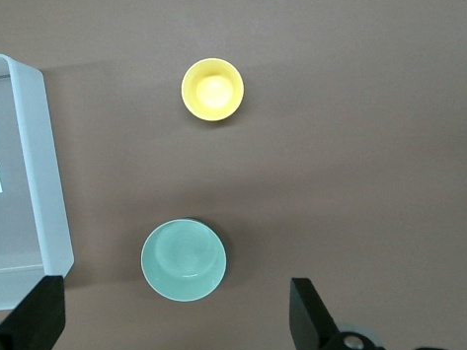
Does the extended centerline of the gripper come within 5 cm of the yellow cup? No
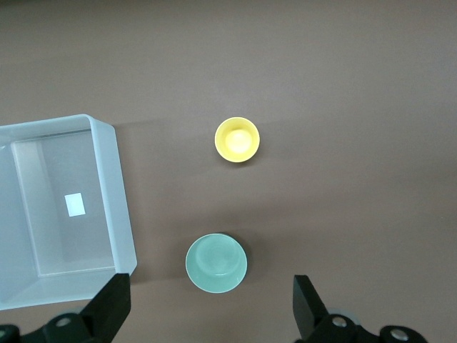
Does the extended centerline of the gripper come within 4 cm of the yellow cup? No
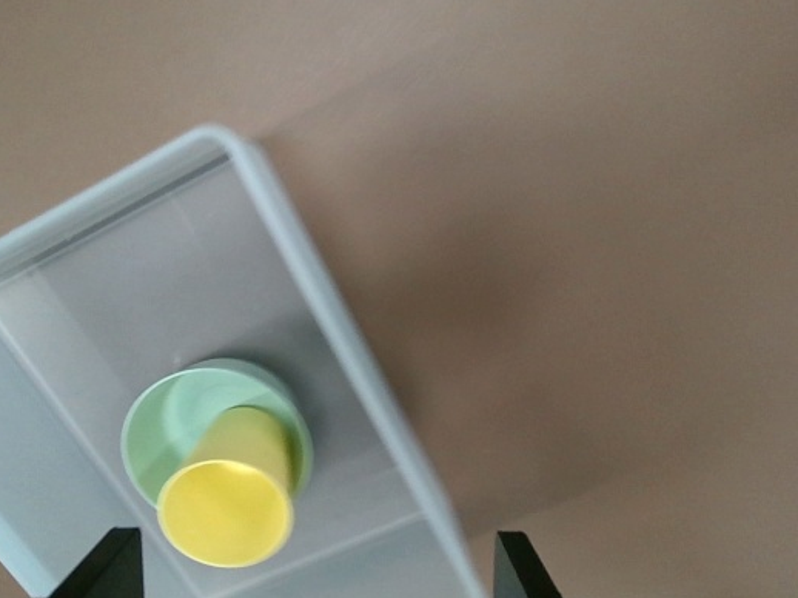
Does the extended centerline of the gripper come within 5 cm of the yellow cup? No
